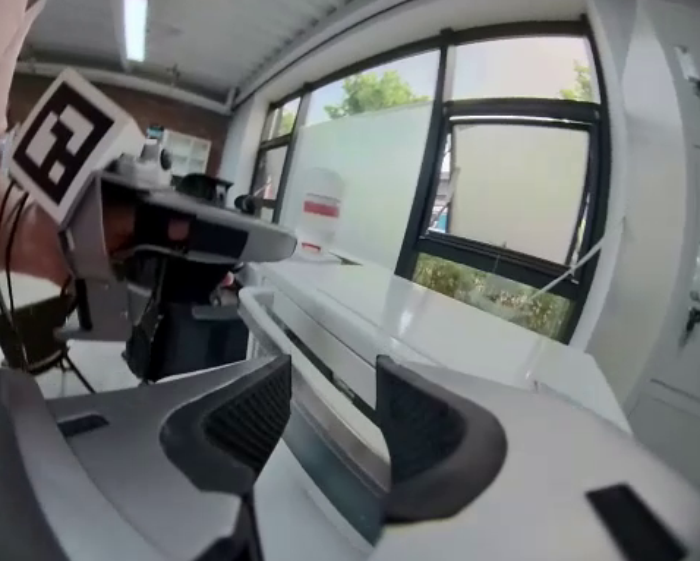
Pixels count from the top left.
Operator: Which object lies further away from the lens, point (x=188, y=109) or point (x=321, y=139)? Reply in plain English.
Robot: Comparing point (x=321, y=139) and point (x=188, y=109), the more distant object is point (x=188, y=109).
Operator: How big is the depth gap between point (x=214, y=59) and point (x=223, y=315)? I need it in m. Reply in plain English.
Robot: Relative to the camera, point (x=214, y=59) is deeper than point (x=223, y=315) by 1.1 m.
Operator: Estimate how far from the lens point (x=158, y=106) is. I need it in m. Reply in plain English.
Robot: The image puts point (x=158, y=106) at a depth of 2.0 m.
